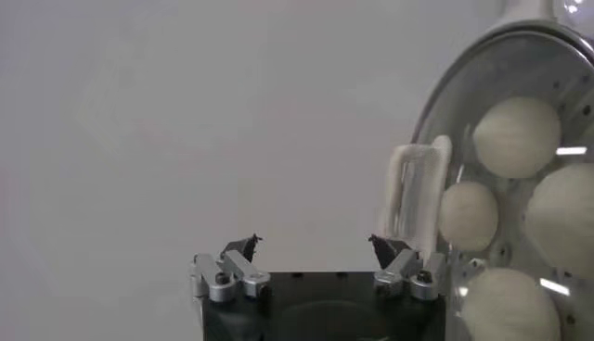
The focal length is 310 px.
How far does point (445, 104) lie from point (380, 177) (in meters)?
0.247

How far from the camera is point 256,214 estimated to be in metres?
0.562

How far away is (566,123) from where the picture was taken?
0.864 feet

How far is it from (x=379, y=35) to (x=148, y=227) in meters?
0.553

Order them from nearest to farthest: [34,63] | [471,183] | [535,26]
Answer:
1. [535,26]
2. [471,183]
3. [34,63]

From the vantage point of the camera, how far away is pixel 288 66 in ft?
1.835

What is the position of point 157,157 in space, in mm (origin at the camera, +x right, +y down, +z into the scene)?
(-257, -25, 553)

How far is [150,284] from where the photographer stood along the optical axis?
21.90 inches

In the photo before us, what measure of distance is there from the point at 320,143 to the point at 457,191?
0.273 metres

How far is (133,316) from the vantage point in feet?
1.823

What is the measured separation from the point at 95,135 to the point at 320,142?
1.343ft

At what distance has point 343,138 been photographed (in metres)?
0.565

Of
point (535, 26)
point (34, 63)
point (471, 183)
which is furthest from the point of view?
point (34, 63)

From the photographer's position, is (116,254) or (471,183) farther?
(116,254)

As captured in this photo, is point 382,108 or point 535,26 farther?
point 382,108

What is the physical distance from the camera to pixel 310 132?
563mm

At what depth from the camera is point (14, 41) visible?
538 millimetres

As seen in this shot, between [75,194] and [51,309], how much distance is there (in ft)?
0.702

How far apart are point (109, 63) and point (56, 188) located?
246mm

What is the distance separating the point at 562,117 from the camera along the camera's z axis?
268 millimetres

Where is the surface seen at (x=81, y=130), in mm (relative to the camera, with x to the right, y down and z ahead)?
(-393, -75, 546)

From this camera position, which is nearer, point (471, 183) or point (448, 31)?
point (471, 183)

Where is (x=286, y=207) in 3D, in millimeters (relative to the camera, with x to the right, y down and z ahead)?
(-23, 65, 564)
